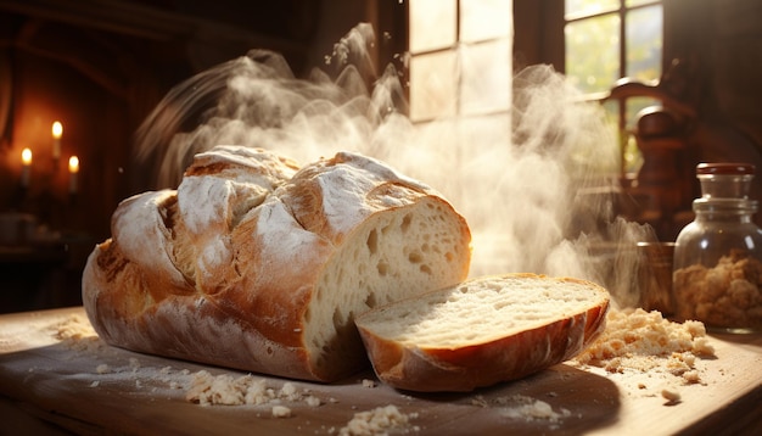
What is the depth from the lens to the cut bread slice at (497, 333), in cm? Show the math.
Edges: (372, 366), (609, 294)
Real span across the line of sight ≈ 15.3 cm
Span in the image = √((609 - 372)² + (366 - 294)²) = 248 px
Focal length ≈ 1240 px
Distance from the camera = focal length × real span / span in the image = 1240 × 15.3 / 248 = 76.5 cm
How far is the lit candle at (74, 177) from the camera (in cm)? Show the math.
Edges: (73, 155), (73, 193)
Real span across the line of sight ≈ 6.7 cm
Span in the image = 193 - 155 = 38 px
Distance from the camera = focal length × real span / span in the image = 1240 × 6.7 / 38 = 218.6 cm
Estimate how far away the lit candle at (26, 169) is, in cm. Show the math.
Edges: (26, 147), (26, 187)
Real span across the line of sight ≈ 7.1 cm
Span in the image = 187 - 147 = 40 px
Distance from the camera = focal length × real span / span in the image = 1240 × 7.1 / 40 = 220.1 cm
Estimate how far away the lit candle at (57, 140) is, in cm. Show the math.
Edges: (57, 120), (57, 159)
Real span across the line of sight ≈ 7.3 cm
Span in the image = 159 - 120 = 39 px
Distance from the camera = focal length × real span / span in the image = 1240 × 7.3 / 39 = 232.1 cm
